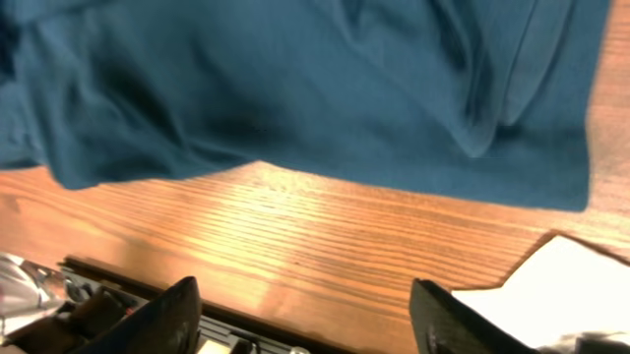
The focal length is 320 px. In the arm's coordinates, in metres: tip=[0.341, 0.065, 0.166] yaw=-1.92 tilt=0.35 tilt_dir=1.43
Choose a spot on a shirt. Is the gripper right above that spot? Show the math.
Shirt: at (294, 88)
Going straight down, the gripper lands at: (390, 120)
Offset right in the picture ≈ -0.076 m
Offset up in the picture ≈ 0.016 m
Picture right, in the arm's axes = (cos(yaw), sin(yaw)) = (cos(-1.92), sin(-1.92)) = (-0.342, -0.940)
Picture up, in the arm's axes = (-sin(yaw), cos(yaw)) = (0.940, -0.342)
Move = offset right × picture right + offset up × picture up = -0.076 × (-0.342, -0.940) + 0.016 × (0.940, -0.342) = (0.041, 0.066) m
Goal = tip + move = (0.341, 0.065) + (0.041, 0.066) = (0.382, 0.131) m
Distance to move = √(0.041² + 0.066²) = 0.078 m
Lined up (within 0.02 m)? 0.078 ≥ 0.02, so no
